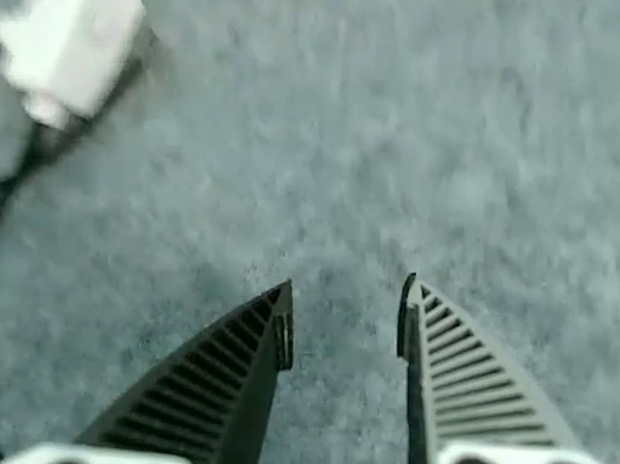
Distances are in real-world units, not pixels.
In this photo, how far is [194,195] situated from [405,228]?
6.8 centimetres

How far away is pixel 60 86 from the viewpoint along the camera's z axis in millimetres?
179

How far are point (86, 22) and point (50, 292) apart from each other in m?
0.087

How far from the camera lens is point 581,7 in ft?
0.533

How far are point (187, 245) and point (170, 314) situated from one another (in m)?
0.022

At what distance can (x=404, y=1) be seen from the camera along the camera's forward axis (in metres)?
0.179

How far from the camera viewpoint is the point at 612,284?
0.138 m

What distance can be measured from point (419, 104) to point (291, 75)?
44 millimetres

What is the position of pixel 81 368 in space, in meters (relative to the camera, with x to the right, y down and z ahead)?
(-0.068, 0.041, 0.167)

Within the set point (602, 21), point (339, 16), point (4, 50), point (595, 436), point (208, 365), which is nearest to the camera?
point (208, 365)

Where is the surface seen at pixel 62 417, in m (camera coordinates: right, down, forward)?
(-0.073, 0.055, 0.164)

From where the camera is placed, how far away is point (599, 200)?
145mm

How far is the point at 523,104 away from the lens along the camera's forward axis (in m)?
0.158

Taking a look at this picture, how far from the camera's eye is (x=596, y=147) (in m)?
0.149

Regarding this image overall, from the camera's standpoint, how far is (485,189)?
0.153m

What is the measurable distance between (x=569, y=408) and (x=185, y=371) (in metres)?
0.092

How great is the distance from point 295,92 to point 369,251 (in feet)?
0.196

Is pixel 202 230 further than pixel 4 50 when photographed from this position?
No

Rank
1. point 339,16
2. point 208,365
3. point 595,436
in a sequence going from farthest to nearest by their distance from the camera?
1. point 339,16
2. point 595,436
3. point 208,365

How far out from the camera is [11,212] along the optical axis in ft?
0.631

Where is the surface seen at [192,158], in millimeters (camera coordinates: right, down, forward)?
(-39, -24, 180)

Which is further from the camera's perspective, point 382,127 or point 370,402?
point 382,127
